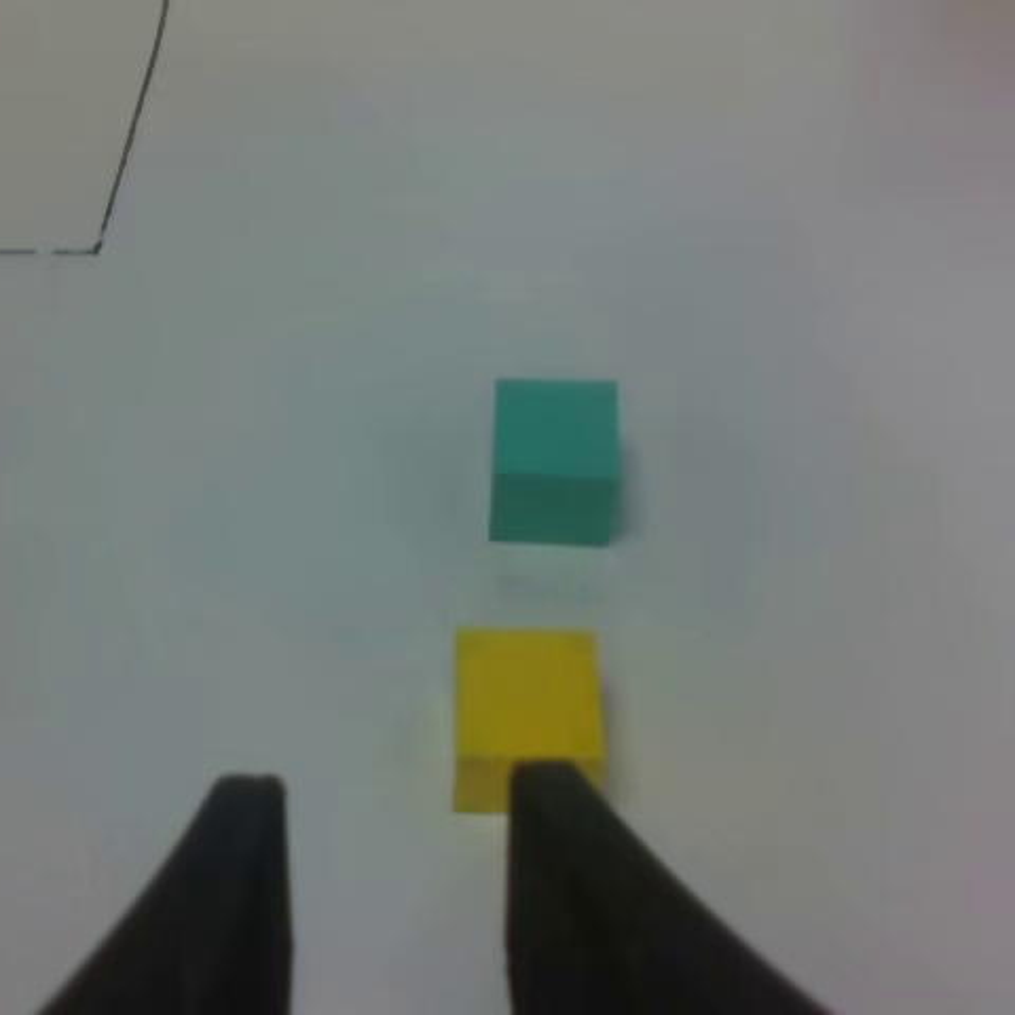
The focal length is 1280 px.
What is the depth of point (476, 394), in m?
0.48
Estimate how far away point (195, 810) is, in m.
0.38
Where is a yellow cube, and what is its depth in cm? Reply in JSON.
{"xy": [529, 709], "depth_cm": 36.1}
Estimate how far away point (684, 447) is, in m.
0.46
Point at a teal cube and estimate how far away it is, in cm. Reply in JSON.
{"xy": [555, 457], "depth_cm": 40.9}
